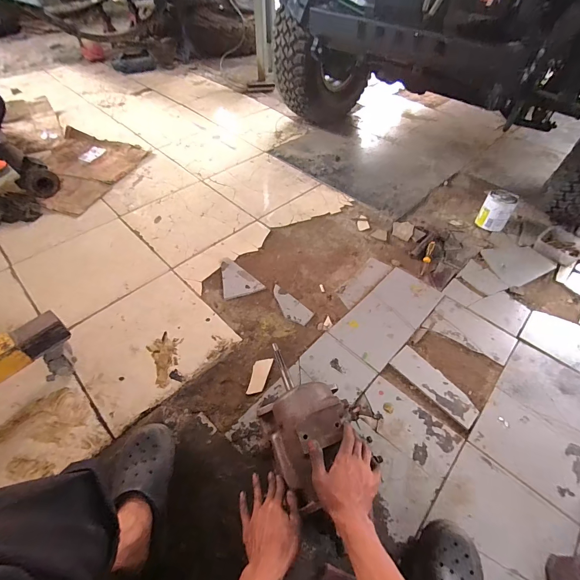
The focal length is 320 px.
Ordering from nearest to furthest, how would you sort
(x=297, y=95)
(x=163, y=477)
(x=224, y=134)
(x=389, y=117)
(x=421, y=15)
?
(x=163, y=477), (x=421, y=15), (x=297, y=95), (x=224, y=134), (x=389, y=117)

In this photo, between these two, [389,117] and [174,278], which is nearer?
[174,278]

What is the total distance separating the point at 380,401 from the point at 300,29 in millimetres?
1589

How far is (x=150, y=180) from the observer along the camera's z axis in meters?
1.470

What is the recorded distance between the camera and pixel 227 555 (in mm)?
616

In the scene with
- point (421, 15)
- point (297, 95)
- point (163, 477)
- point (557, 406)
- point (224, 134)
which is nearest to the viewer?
point (163, 477)

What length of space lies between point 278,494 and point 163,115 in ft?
6.992

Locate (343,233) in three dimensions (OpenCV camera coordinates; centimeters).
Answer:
(21.4, -22.6, 125.8)

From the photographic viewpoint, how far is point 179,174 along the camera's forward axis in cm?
151.4

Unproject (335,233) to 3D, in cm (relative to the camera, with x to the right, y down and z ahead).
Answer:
(18.2, -22.4, 125.4)

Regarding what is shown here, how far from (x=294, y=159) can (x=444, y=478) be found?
1436 millimetres

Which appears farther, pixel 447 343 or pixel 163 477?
pixel 447 343

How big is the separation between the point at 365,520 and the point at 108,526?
375 millimetres

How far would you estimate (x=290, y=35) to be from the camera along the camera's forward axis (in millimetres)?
1466

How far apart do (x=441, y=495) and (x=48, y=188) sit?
5.632 ft

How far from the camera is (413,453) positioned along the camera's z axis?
0.752m

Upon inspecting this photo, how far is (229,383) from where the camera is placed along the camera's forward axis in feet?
2.814

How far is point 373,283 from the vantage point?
109.7cm

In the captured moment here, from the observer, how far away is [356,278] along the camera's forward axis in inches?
44.16

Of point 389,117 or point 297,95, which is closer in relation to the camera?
point 297,95

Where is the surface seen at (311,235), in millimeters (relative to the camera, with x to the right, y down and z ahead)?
(83, -215, 1242)

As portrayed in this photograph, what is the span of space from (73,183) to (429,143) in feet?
6.038

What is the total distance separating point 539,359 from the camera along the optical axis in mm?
912
